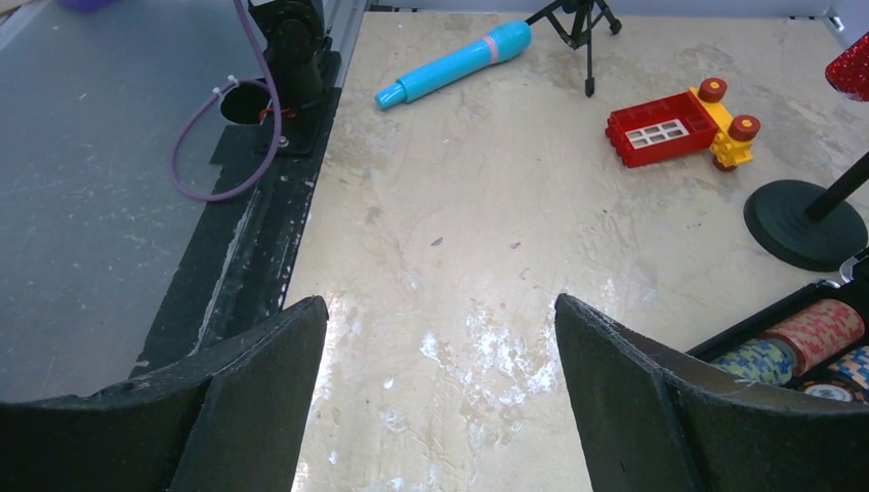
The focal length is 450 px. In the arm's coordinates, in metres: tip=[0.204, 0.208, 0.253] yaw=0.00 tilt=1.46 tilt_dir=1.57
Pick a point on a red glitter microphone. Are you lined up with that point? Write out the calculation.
Red glitter microphone: at (842, 74)
Going straight down, the gripper lands at: (441, 474)
Gap right in the image: about 0.296 m
Gap up in the image: about 0.229 m
Image right, in the arm's axes = (cos(yaw), sin(yaw)) = (cos(0.00), sin(0.00)) = (1.000, 0.000)
Image up, in the arm's axes = (-sin(yaw), cos(yaw)) = (0.000, 1.000)
Move = gap right * image right + gap up * image up = 0.296 * (1.000, 0.000) + 0.229 * (0.000, 1.000) = (0.296, 0.229) m
New position = tip + move = (0.204, 0.208) + (0.296, 0.229) = (0.500, 0.437) m
Distance to move = sqrt(0.296^2 + 0.229^2) = 0.374 m
Lined up (within 0.02 m)? 0.374 >= 0.02, so no
